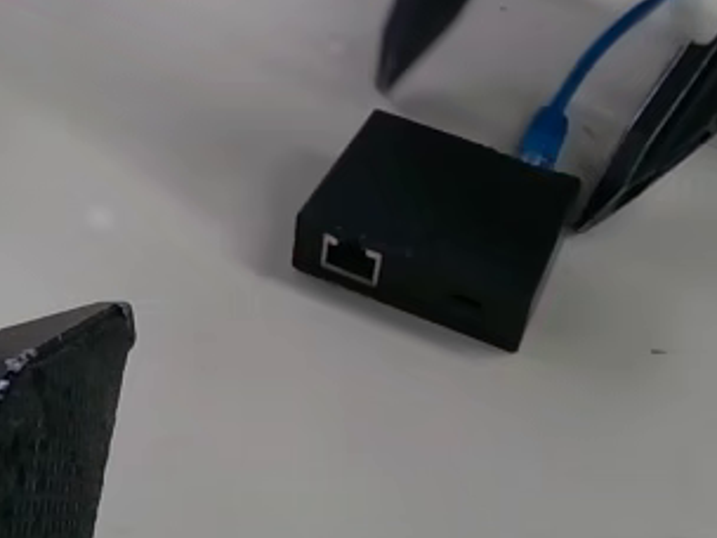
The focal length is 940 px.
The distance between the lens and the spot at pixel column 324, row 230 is 0.195 meters.
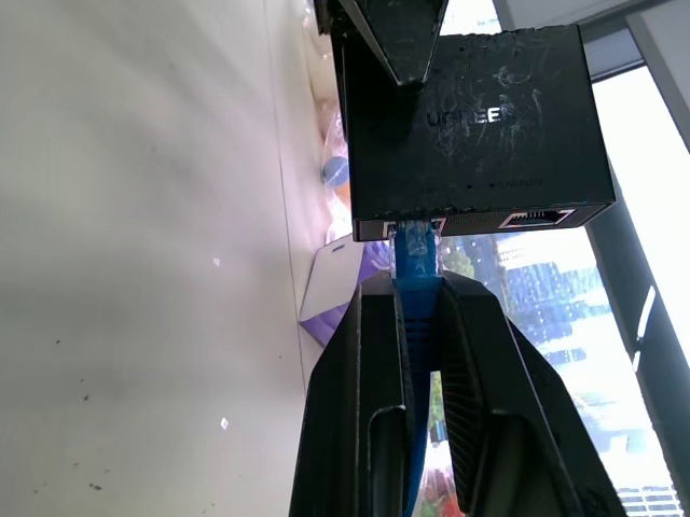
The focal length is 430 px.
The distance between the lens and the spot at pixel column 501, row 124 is 0.096 meters.
